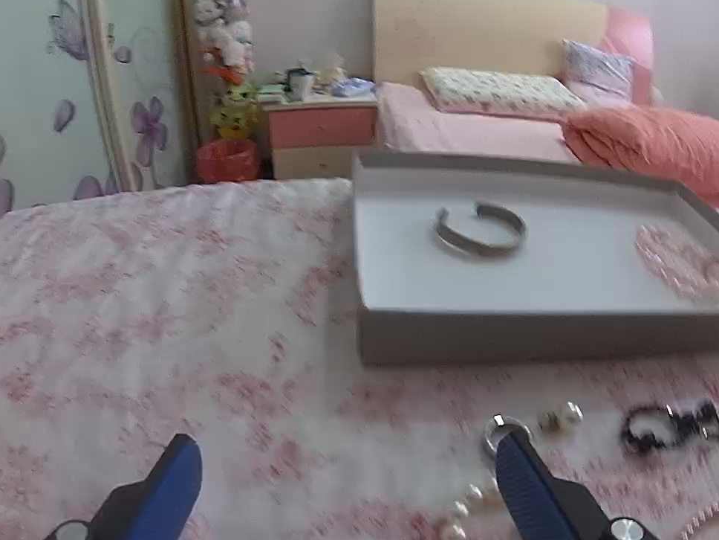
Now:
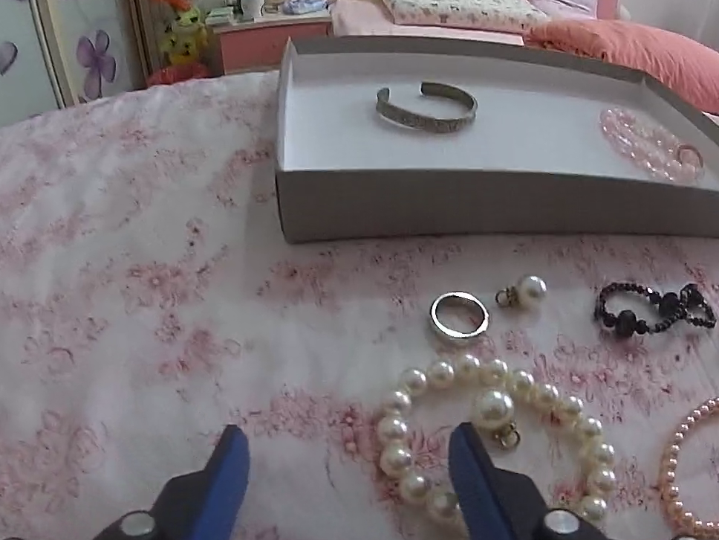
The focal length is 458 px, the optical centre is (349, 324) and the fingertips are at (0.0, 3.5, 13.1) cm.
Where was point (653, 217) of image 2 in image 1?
[677, 340]
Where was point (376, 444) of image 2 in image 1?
out of view
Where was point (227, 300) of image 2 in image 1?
[311, 416]
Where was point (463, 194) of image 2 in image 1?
[517, 334]
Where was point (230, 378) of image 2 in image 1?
[317, 486]
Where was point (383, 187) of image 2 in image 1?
[452, 329]
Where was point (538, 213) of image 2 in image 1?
[578, 346]
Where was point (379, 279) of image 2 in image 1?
[442, 404]
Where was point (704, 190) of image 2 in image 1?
out of view
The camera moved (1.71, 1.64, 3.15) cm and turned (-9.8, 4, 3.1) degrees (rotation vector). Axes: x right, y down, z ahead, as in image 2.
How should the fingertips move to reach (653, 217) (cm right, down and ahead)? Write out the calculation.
In image 1: (677, 340)
Lens distortion: too large to triangulate
Depth by eye ≈ 18.7 cm
Right of the camera ≈ 15.1 cm
Down from the camera ≈ -5.3 cm
From the fingertips = (right, down, depth) − fingertips = (15.1, -5.3, 18.7) − (0.0, 3.5, 13.1) = (15.1, -8.8, 5.6) cm
Between the fingers? no
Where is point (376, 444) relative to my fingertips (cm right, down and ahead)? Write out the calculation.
In image 1: out of view, so can't triangulate
Depth by eye ≈ 13.2 cm
Right of the camera = (x − centre x) × depth ÷ focal length = (376 − 349) × 13.2 ÷ 458 = 0.8 cm
Down from the camera = (y − centre y) × depth ÷ focal length = (444 − 324) × 13.2 ÷ 458 = 3.5 cm
From the fingertips = (right, down, depth) − fingertips = (0.8, 3.5, 13.2) − (0.0, 3.5, 13.1) = (0.8, 0.0, 0.1) cm
Between the fingers? yes
